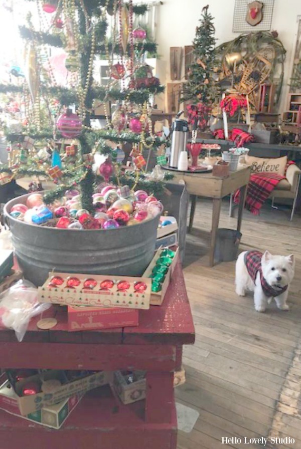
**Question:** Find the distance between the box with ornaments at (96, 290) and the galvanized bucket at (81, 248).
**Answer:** roughly 14.4 centimetres

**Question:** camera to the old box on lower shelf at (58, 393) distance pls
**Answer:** Depth: 175.5 centimetres.

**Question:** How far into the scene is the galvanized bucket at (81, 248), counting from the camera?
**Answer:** 161.9 centimetres.

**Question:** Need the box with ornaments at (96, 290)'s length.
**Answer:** It comes to about 34.8 centimetres.

